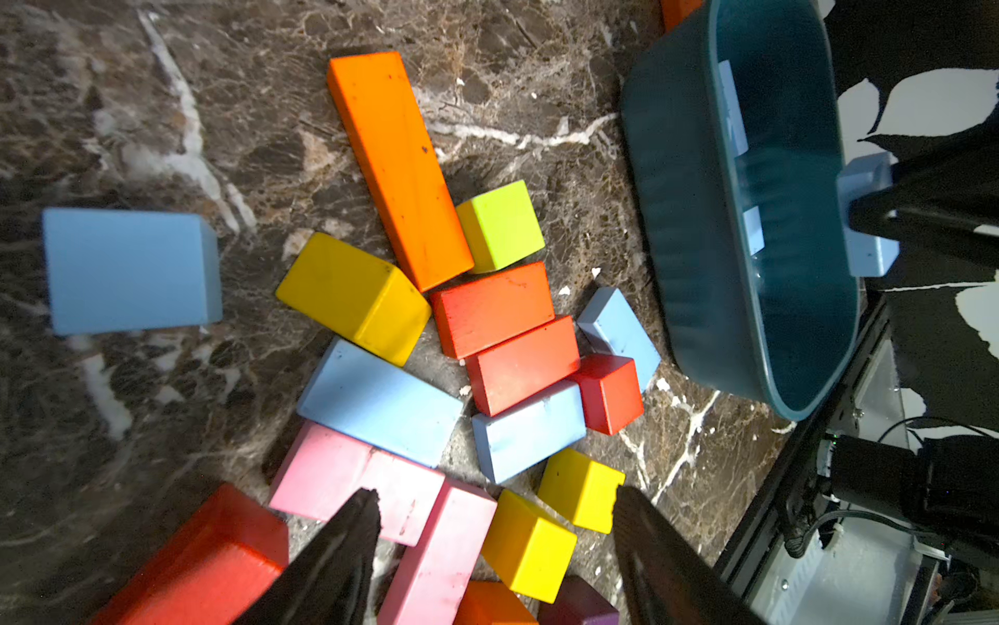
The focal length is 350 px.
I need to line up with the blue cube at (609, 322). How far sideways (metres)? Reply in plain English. With respect to the gripper tips, the lateral displacement of the blue cube at (609, 322) is 0.069 metres right.
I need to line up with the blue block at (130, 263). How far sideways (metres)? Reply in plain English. With respect to the gripper tips, the lateral displacement of the blue block at (130, 263) is 0.095 metres left.
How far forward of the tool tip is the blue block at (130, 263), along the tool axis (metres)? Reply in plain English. The along-axis distance from the fingertips to the blue block at (130, 263) works out to 0.024 metres.
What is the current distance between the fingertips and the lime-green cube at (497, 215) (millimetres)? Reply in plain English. The lime-green cube at (497, 215) lies roughly 100 millimetres from the fingertips.
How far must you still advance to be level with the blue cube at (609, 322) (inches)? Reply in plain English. The approach-axis offset between the TCP and the blue cube at (609, 322) is 4.5 inches.
